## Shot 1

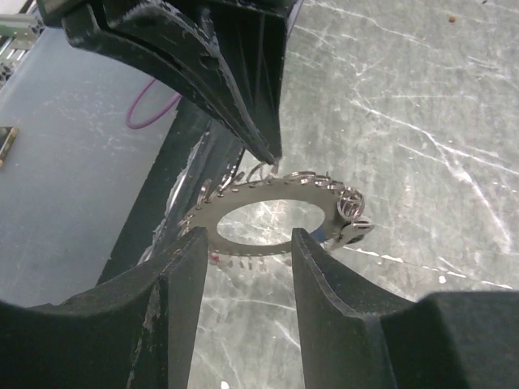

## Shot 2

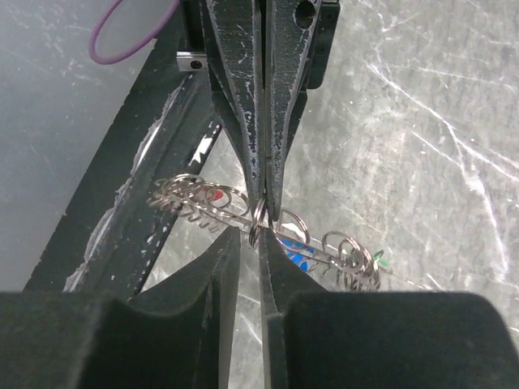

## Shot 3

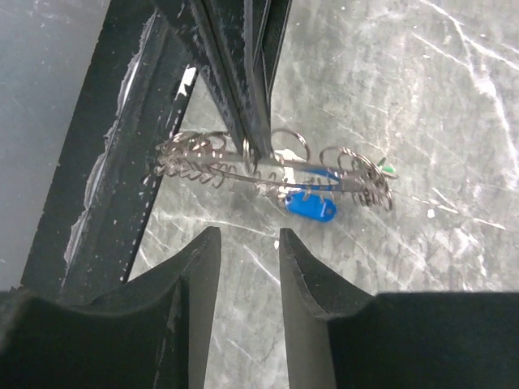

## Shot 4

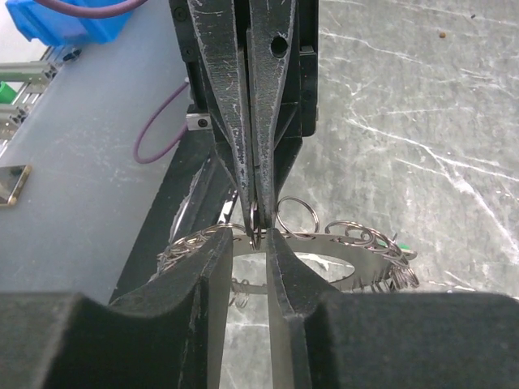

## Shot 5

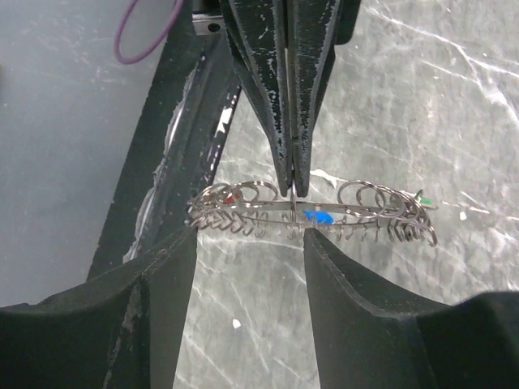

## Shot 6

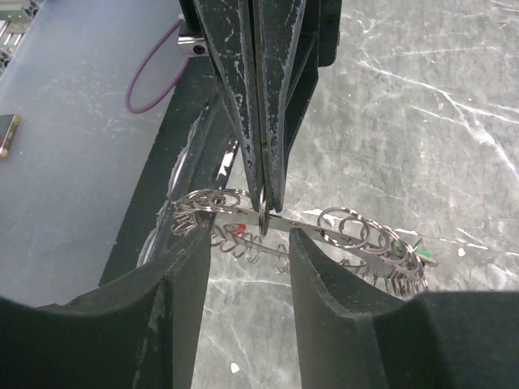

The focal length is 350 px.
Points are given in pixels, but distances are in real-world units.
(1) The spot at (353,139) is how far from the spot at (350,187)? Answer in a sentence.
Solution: A straight line from the spot at (350,187) to the spot at (353,139) would be 5.7 centimeters long.
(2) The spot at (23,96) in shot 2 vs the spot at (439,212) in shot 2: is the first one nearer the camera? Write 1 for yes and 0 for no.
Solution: 0
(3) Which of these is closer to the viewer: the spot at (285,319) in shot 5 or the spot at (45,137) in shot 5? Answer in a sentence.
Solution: Comparing how far the spot at (285,319) in shot 5 and the spot at (45,137) in shot 5 are from the camera, the nearer is the spot at (285,319) in shot 5.
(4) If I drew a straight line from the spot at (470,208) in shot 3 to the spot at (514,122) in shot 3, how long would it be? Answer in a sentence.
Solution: Measured in 3D, the distance from the spot at (470,208) in shot 3 to the spot at (514,122) in shot 3 is 8.3 centimeters.
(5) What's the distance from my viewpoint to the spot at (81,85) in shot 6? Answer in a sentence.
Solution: The spot at (81,85) in shot 6 is at a depth of 55.6 centimeters.
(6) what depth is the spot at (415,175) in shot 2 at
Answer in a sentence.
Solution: Measured from the camera, the spot at (415,175) in shot 2 is 35.1 centimeters away.
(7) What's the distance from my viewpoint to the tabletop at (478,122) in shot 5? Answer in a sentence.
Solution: The tabletop at (478,122) in shot 5 sits 33.6 centimeters from the camera.
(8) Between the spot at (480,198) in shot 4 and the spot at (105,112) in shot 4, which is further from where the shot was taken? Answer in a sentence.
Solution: Between the spot at (105,112) in shot 4 and the spot at (480,198) in shot 4, the one lying at greater depth is the spot at (105,112) in shot 4.
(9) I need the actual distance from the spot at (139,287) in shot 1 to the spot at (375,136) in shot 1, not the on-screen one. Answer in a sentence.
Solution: distance from the spot at (139,287) in shot 1 to the spot at (375,136) in shot 1 is roughly 40.4 centimeters
